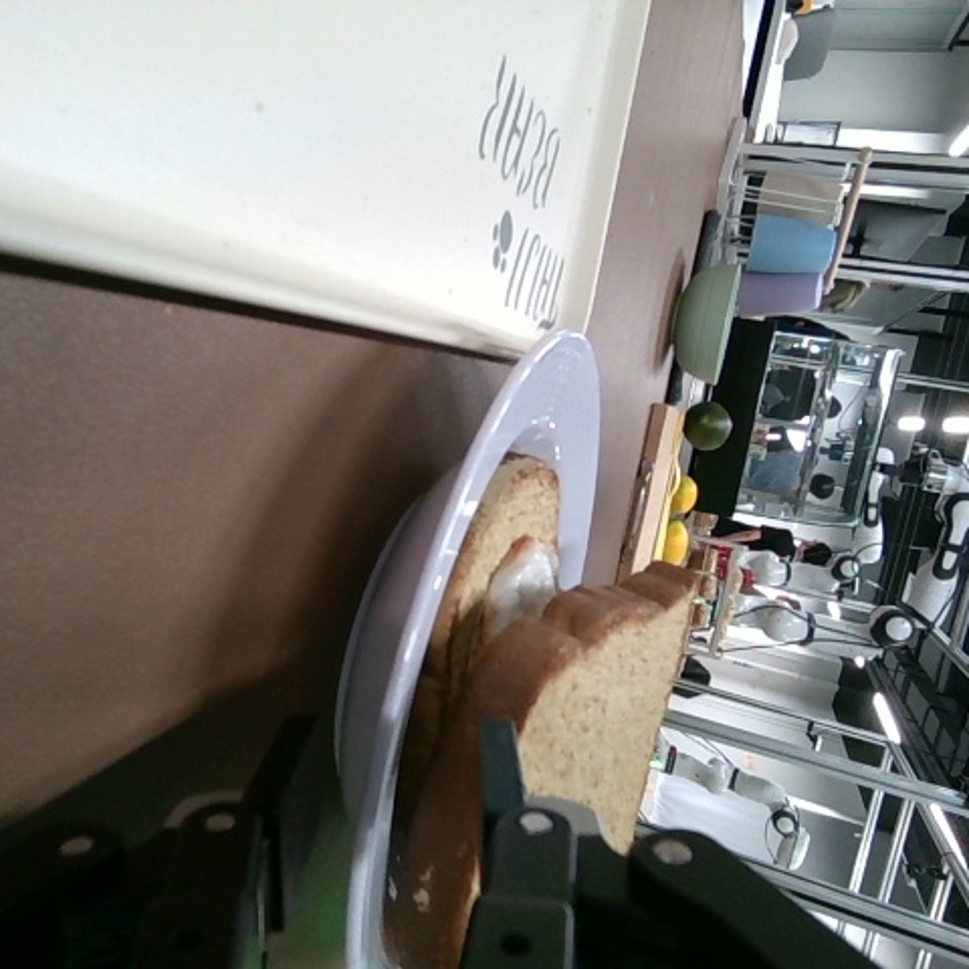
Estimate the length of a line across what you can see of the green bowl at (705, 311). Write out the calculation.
Physical size ≈ 11.5 cm
Edge pixels: (690, 372), (715, 268)
Apparent size = √((715 − 690)² + (372 − 268)²) = 107 px
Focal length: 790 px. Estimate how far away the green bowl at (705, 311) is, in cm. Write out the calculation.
Distance = focal length × physical size / apparent size = 790 × 11.5 / 107 = 84.9 cm
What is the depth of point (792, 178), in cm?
106.1
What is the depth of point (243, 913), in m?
0.091
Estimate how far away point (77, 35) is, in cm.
9.3
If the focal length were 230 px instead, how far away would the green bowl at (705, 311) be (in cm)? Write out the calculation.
Distance = focal length × physical size / apparent size = 230 × 11.5 / 107 = 24.7 cm
